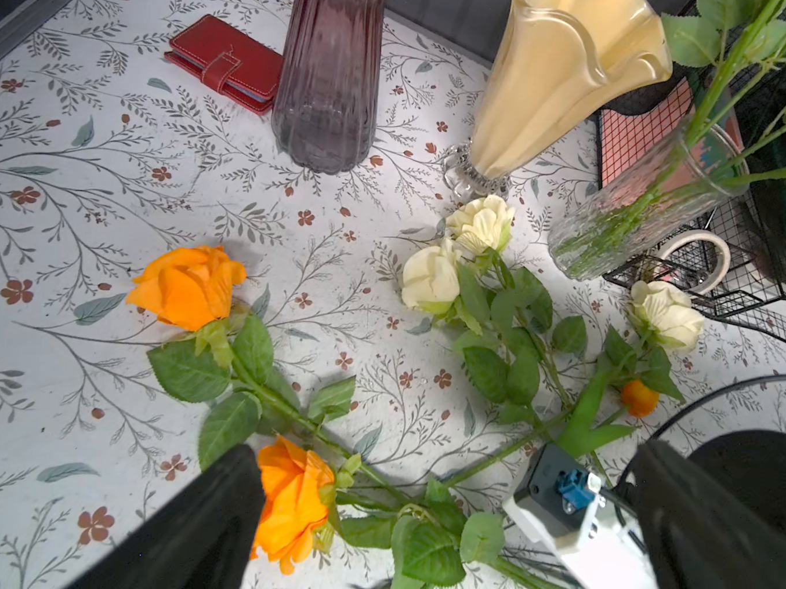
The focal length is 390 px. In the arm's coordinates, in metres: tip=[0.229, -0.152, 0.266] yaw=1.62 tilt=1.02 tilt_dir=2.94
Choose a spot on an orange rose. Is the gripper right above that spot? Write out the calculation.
Orange rose: at (187, 280)
Going straight down, the gripper lands at: (332, 468)
Error right in the image ≈ -0.115 m
Error up in the image ≈ 0.109 m
Image right, in the arm's axes = (cos(yaw), sin(yaw)) = (cos(1.62), sin(1.62)) = (-0.049, 0.999)
Image up, in the arm's axes = (-sin(yaw), cos(yaw)) = (-0.999, -0.049)
Move = error right · image right + error up · image up = -0.115 · (-0.049, 0.999) + 0.109 · (-0.999, -0.049) = (-0.103, -0.120) m
Goal = tip + move = (0.229, -0.152) + (-0.103, -0.120) = (0.126, -0.272) m
Length of the move = √((-0.103)² + (-0.120)²) = 0.158 m
Lined up (within 0.02 m)? 0.158 ≥ 0.02, so no
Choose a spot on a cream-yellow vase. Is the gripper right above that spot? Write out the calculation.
Cream-yellow vase: at (581, 48)
Going straight down, the gripper lands at: (332, 468)
Error right in the image ≈ 0.115 m
Error up in the image ≈ 0.236 m
Image right, in the arm's axes = (cos(yaw), sin(yaw)) = (cos(1.62), sin(1.62)) = (-0.049, 0.999)
Image up, in the arm's axes = (-sin(yaw), cos(yaw)) = (-0.999, -0.049)
Move = error right · image right + error up · image up = 0.115 · (-0.049, 0.999) + 0.236 · (-0.999, -0.049) = (-0.241, 0.103) m
Goal = tip + move = (0.229, -0.152) + (-0.241, 0.103) = (-0.012, -0.049) m
Length of the move = √((-0.241)² + 0.103²) = 0.262 m
Lined up (within 0.02 m)? 0.262 ≥ 0.02, so no
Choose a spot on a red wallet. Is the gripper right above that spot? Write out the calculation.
Red wallet: at (218, 54)
Going straight down, the gripper lands at: (332, 468)
Error right in the image ≈ -0.155 m
Error up in the image ≈ 0.346 m
Image right, in the arm's axes = (cos(yaw), sin(yaw)) = (cos(1.62), sin(1.62)) = (-0.049, 0.999)
Image up, in the arm's axes = (-sin(yaw), cos(yaw)) = (-0.999, -0.049)
Move = error right · image right + error up · image up = -0.155 · (-0.049, 0.999) + 0.346 · (-0.999, -0.049) = (-0.338, -0.172) m
Goal = tip + move = (0.229, -0.152) + (-0.338, -0.172) = (-0.109, -0.324) m
Length of the move = √((-0.338)² + (-0.172)²) = 0.379 m
Lined up (within 0.02 m)? 0.379 ≥ 0.02, so no
